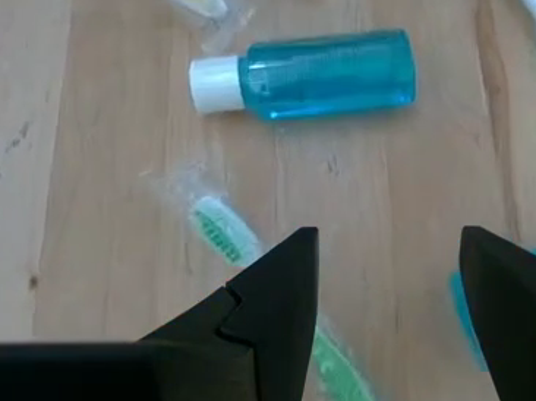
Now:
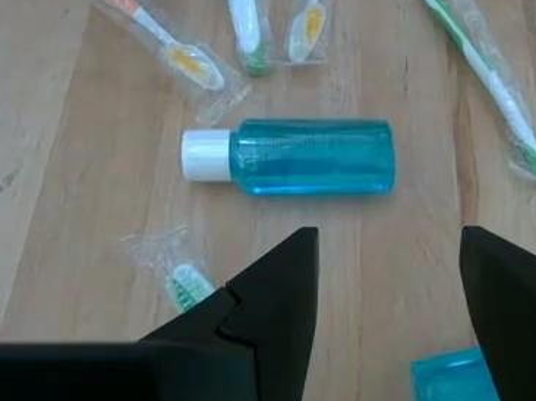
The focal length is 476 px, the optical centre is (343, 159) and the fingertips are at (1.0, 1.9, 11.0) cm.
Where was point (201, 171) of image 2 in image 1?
[212, 102]
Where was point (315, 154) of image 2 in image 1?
[330, 73]
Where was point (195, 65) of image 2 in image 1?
out of view
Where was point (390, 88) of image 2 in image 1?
out of view
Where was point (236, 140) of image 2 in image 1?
[245, 67]
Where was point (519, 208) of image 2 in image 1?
out of view
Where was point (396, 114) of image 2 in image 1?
[412, 22]
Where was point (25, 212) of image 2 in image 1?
[45, 162]
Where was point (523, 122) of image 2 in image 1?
out of view
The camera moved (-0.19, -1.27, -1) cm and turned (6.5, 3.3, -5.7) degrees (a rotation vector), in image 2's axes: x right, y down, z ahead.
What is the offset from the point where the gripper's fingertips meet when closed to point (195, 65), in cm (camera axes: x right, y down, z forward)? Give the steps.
In image 1: out of view, so can't triangulate
Estimated depth ≈ 21.5 cm
Right of the camera = (x - centre x) × depth / focal length = (195 - 343) × 21.5 / 476 = -6.7 cm
Down from the camera = (y - centre y) × depth / focal length = (65 - 159) × 21.5 / 476 = -4.2 cm
From the fingertips = (right, down, depth) - fingertips = (-6.7, -4.2, 21.5) - (1.0, 1.9, 11.0) = (-7.7, -6.1, 10.5) cm
Is that point where the fingertips would close? no
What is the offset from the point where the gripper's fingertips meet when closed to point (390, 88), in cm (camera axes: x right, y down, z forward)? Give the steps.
In image 1: out of view, so can't triangulate
Estimated depth ≈ 23.9 cm
Right of the camera = (x - centre x) × depth / focal length = (390 - 343) × 23.9 / 476 = 2.4 cm
Down from the camera = (y - centre y) × depth / focal length = (88 - 159) × 23.9 / 476 = -3.6 cm
From the fingertips = (right, down, depth) - fingertips = (2.4, -3.6, 23.9) - (1.0, 1.9, 11.0) = (1.4, -5.5, 12.9) cm
Is that point where the fingertips would close? no
